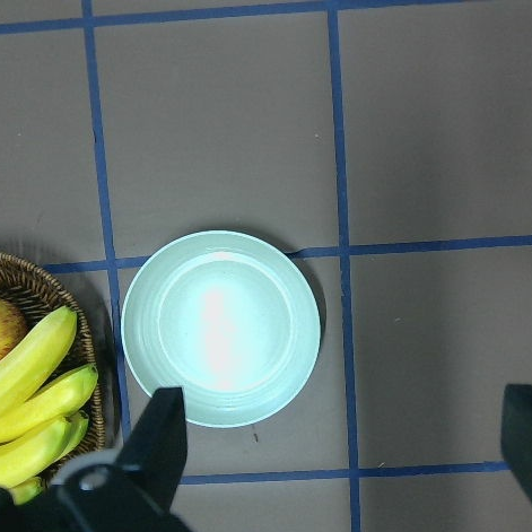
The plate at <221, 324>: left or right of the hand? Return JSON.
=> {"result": "left"}
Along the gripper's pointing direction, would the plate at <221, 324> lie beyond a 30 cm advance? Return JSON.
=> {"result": true}
